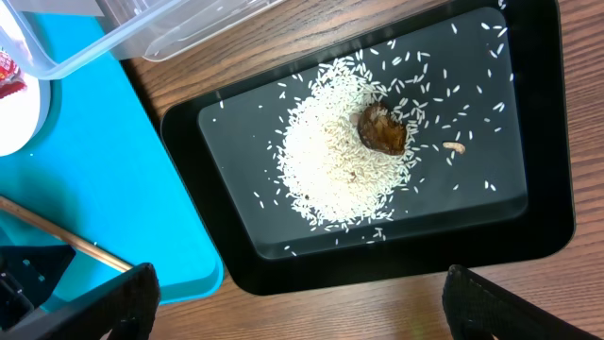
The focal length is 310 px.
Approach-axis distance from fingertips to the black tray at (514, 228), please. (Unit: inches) The black tray at (514, 228): 5.3in.
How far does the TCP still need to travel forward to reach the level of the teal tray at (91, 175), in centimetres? The teal tray at (91, 175): 21.7cm.
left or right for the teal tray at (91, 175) Confirmed: left.
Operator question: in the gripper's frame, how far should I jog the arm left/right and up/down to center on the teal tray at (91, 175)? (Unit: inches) In the gripper's frame, pointing the fingers straight at the teal tray at (91, 175) calls for a shift of 8.8in left and 2.7in down.
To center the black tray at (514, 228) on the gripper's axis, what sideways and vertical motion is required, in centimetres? It's 17.4cm right and 7.5cm down in the gripper's frame.
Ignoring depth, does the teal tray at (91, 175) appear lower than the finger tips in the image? No.
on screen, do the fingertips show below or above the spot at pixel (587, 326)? In the picture, the fingertips are above the spot at pixel (587, 326).
